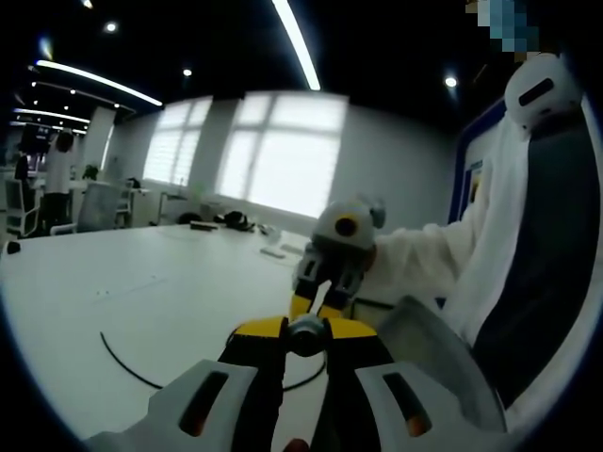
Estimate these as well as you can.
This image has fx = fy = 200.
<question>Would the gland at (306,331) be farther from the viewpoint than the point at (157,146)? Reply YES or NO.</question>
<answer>NO</answer>
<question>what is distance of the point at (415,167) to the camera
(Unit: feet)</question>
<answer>7.0 feet</answer>
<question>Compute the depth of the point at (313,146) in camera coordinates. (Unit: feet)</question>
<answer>7.9 feet</answer>
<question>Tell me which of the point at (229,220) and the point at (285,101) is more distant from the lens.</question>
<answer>the point at (285,101)</answer>
